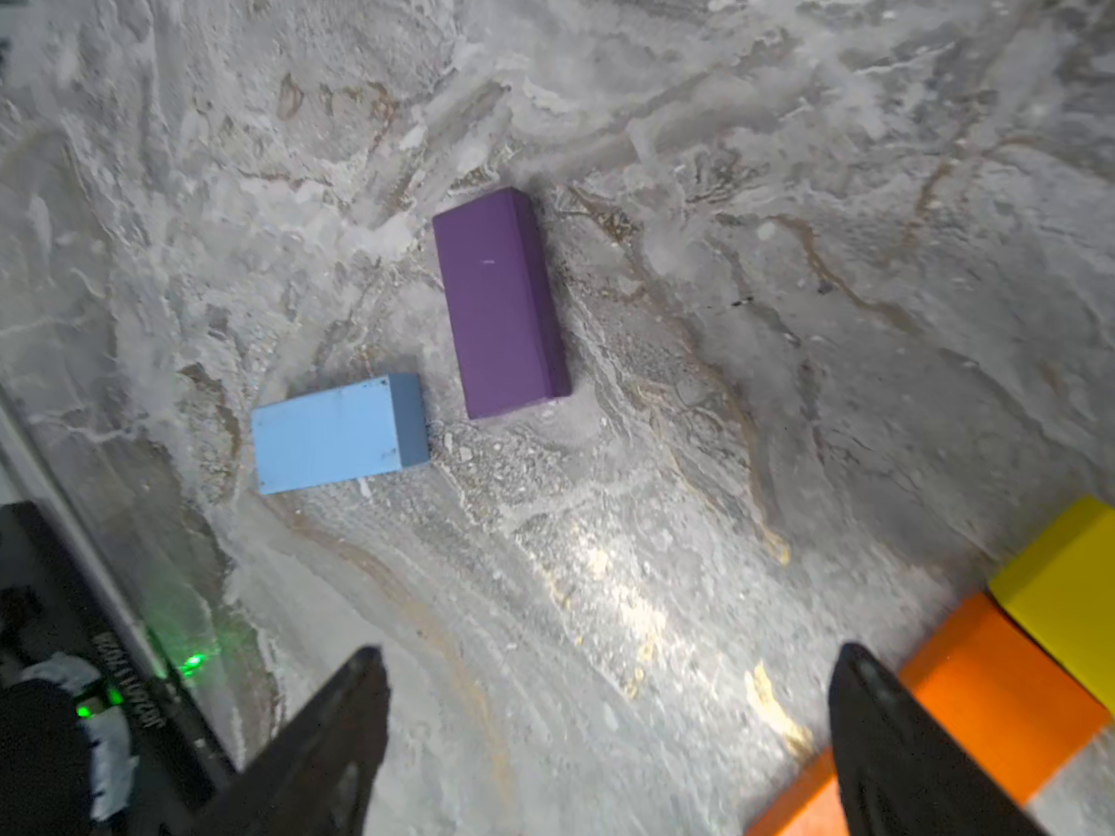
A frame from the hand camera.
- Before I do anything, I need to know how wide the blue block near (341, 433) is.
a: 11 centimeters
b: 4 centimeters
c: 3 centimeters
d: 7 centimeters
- c
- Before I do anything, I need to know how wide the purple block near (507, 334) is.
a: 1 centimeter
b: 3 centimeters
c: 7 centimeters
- b
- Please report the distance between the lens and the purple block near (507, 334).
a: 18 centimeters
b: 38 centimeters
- a
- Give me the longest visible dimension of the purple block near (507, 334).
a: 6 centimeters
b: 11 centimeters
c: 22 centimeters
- a
